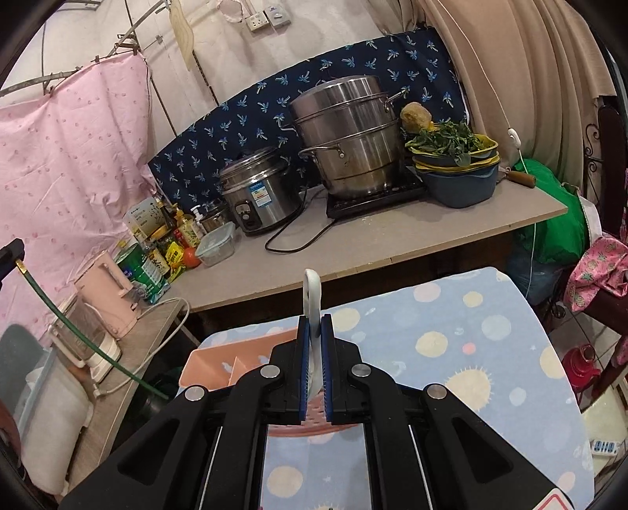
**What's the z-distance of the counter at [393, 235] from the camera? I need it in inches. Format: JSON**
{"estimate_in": 20.5}

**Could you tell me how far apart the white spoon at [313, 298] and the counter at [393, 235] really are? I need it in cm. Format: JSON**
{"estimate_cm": 45.2}

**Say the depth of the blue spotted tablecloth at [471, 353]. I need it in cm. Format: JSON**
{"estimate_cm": 26.6}

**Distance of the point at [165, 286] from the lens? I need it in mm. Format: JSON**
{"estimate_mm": 781}

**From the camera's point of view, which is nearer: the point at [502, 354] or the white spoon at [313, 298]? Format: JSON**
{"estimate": "white spoon at [313, 298]"}

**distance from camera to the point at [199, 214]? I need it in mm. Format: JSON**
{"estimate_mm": 1052}

